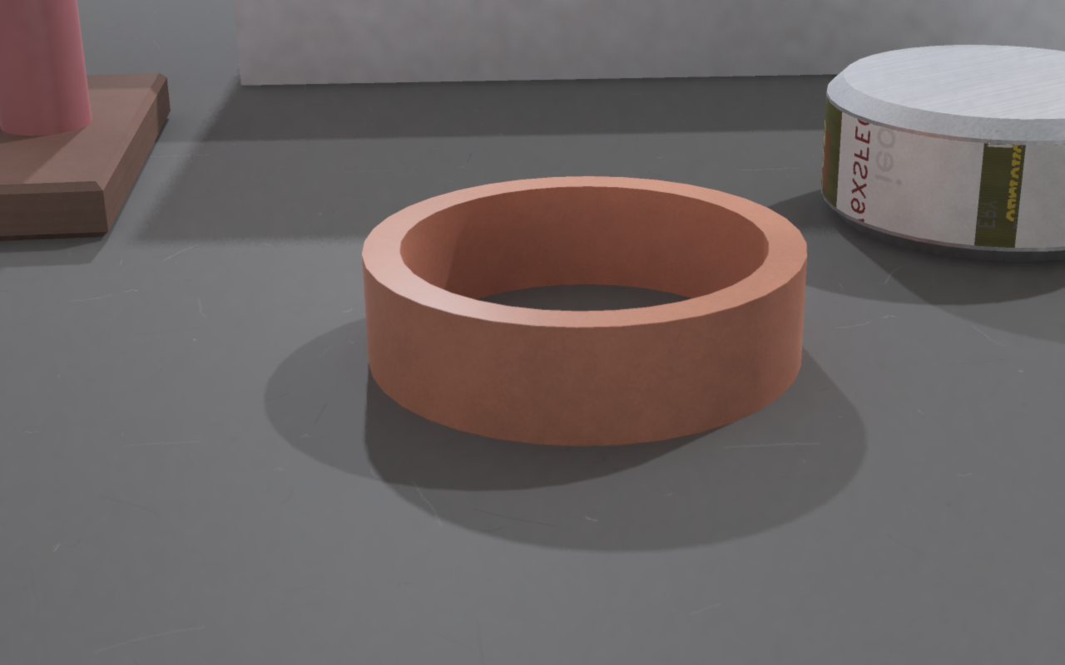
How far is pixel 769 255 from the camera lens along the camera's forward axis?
320 millimetres

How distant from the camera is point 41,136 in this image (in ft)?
1.457

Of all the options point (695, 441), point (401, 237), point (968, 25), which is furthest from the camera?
point (968, 25)

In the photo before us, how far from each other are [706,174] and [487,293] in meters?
0.109

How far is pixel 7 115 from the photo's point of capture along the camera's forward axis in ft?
1.461

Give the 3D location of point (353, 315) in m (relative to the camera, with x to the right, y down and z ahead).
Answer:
(-0.040, -0.004, 0.358)

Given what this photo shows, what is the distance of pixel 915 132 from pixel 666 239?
66 mm

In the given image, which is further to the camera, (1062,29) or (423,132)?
(1062,29)

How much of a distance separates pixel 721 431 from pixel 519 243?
3.36 inches

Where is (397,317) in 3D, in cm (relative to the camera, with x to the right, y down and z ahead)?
(-2.6, -0.3, 30.7)

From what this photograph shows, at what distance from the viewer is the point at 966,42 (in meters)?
0.550

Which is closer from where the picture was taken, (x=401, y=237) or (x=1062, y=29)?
(x=401, y=237)

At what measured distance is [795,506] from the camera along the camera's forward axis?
0.901 feet

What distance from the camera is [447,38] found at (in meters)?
0.548

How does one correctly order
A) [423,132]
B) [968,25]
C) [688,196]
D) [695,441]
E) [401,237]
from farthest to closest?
[968,25] > [423,132] > [688,196] > [401,237] > [695,441]

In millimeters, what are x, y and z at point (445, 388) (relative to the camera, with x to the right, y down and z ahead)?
(-16, 11, 302)

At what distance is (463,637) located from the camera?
0.239 metres

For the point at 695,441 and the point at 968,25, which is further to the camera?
the point at 968,25

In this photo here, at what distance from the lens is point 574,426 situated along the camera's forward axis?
0.295 meters

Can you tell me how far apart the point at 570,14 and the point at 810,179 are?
136 millimetres

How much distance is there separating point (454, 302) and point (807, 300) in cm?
9.9

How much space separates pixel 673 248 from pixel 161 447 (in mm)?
127

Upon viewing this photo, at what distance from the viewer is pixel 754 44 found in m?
0.550
